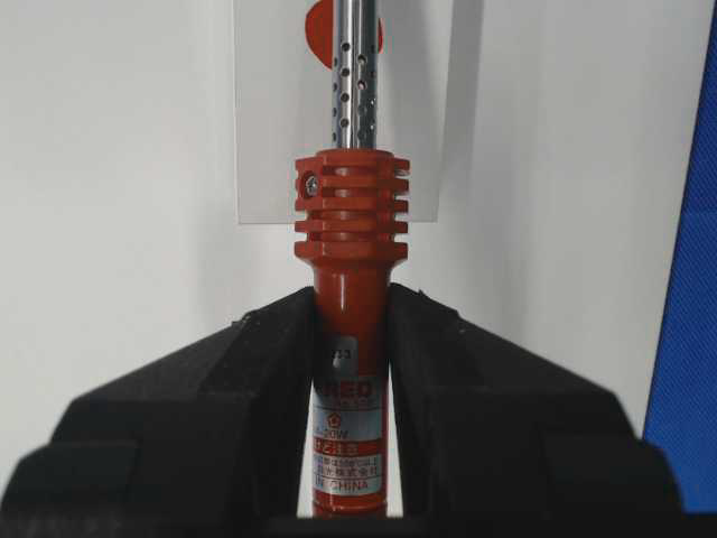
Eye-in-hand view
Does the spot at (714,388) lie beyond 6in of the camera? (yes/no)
yes
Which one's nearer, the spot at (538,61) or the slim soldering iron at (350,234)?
the slim soldering iron at (350,234)
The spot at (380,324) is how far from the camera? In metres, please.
about 0.153m
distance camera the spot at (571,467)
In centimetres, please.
about 7.4cm
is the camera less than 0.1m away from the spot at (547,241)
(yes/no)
no
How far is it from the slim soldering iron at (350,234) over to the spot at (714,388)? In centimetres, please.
about 18.0cm
